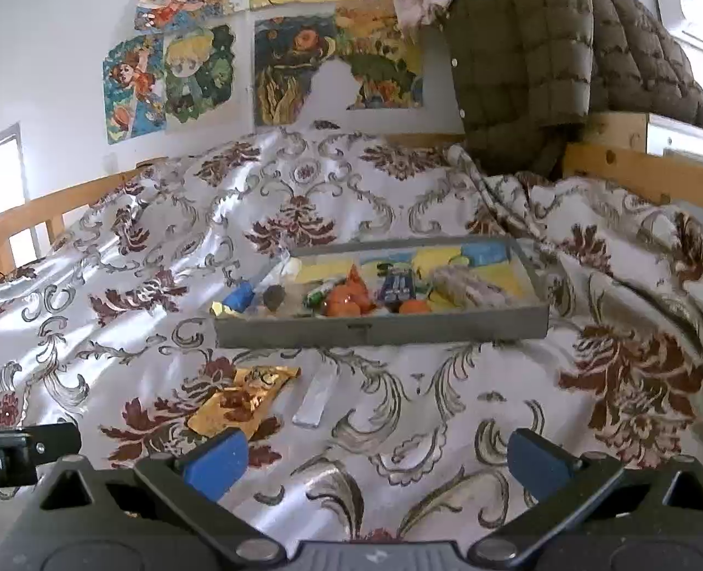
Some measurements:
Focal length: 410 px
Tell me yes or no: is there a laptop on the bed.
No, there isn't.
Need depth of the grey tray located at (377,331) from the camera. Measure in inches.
Close to 15.1 in.
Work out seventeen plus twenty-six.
Forty-three.
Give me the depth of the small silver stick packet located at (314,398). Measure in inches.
Maybe 13.0 in.
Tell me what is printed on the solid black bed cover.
The bed cover isn't solid black; it is pale and silvery, with dark red floral shapes and scrolls.
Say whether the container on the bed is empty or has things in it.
It has several small items in it.
